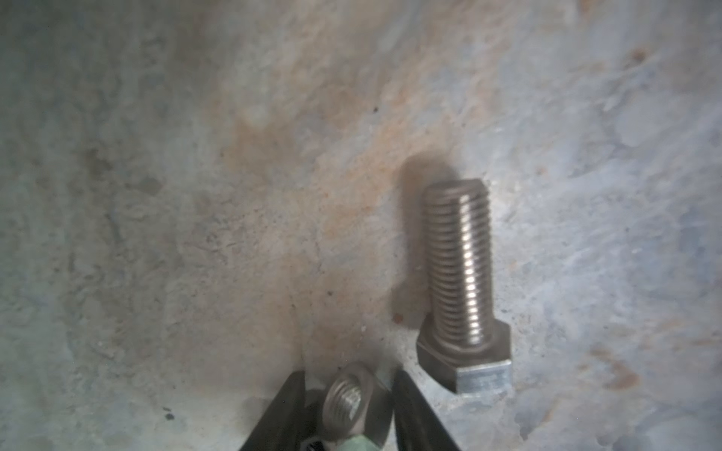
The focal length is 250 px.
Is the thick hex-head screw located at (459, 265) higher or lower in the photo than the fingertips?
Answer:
The thick hex-head screw located at (459, 265) is higher in the photo.
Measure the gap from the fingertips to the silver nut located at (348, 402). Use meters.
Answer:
It's 0.010 m.
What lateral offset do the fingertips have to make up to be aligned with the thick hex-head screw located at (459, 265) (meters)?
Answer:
Approximately 0.029 m right.
